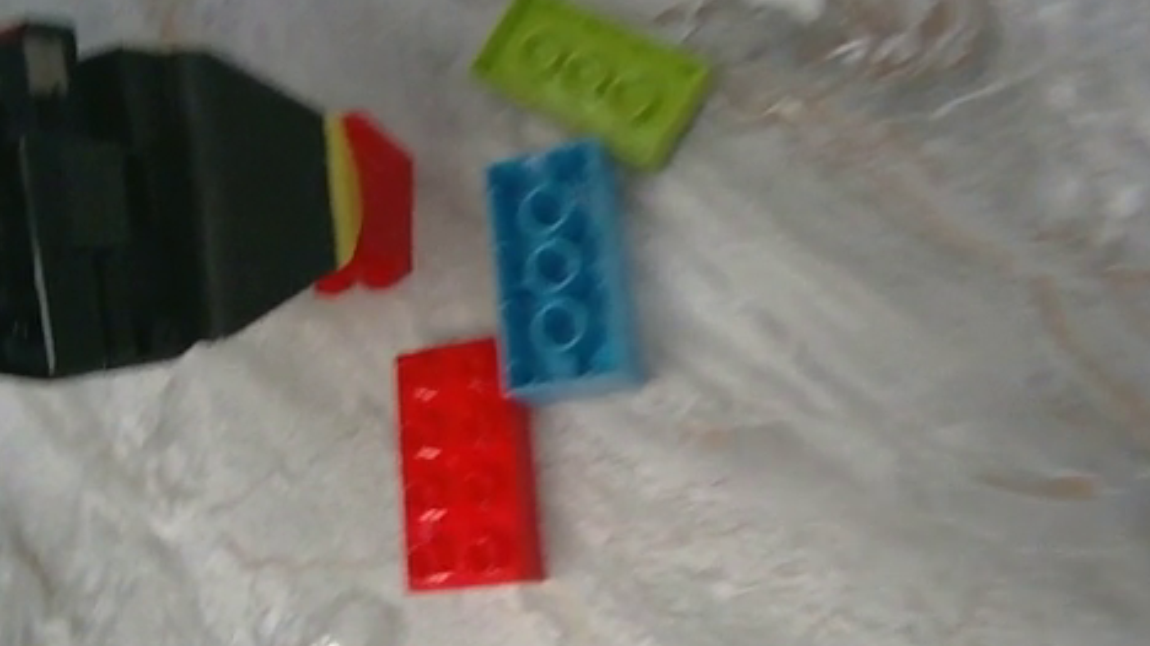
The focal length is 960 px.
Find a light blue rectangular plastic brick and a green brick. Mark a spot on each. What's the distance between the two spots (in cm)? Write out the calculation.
Light blue rectangular plastic brick: at (556, 202), depth ≈ 25.2 cm
Green brick: at (620, 87), depth ≈ 26.2 cm
Difference across the image ≈ 3.8 cm
Depth difference = 26.2 − 25.2 = 1.0 cm
Total distance = √(difference across the image² + depth difference²) = √(3.8² + 1.0²) = 3.9 cm
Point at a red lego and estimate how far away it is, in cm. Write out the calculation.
Pixel: (468, 485)
Opposite edges: (454, 344), (476, 586)
Apparent size = √((476 − 454)² + (586 − 344)²) = 243 px
Physical size ≈ 6.3 cm
Depth = focal length × physical size ÷ apparent size = 960 × 6.3 ÷ 243 = 24.9 cm
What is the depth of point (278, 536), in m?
0.281
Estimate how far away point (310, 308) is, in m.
0.293
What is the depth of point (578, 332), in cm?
24.0
